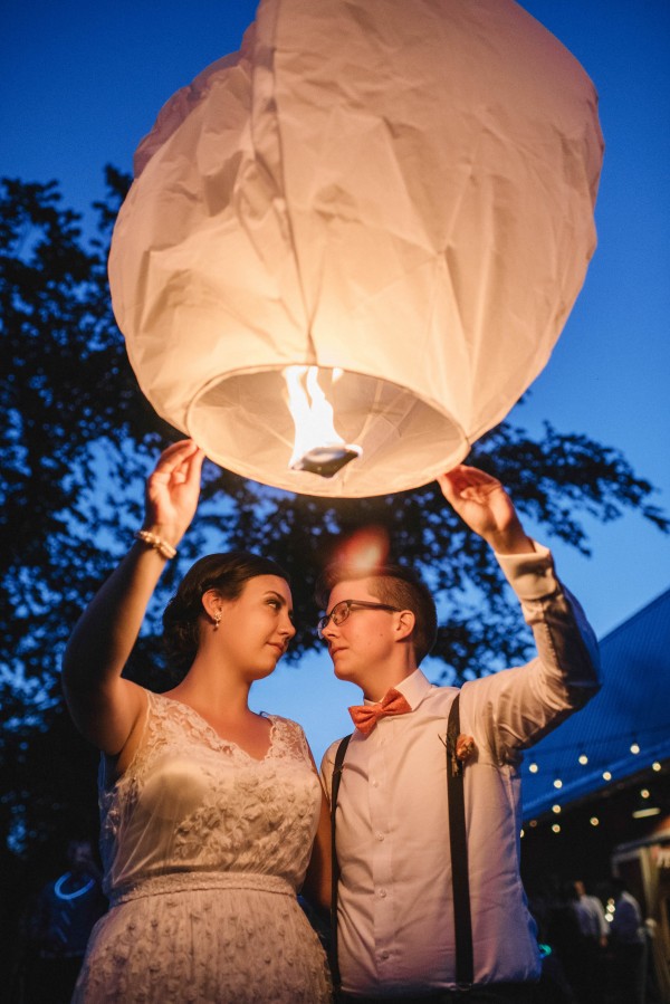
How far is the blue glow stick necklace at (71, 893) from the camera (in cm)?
569.1
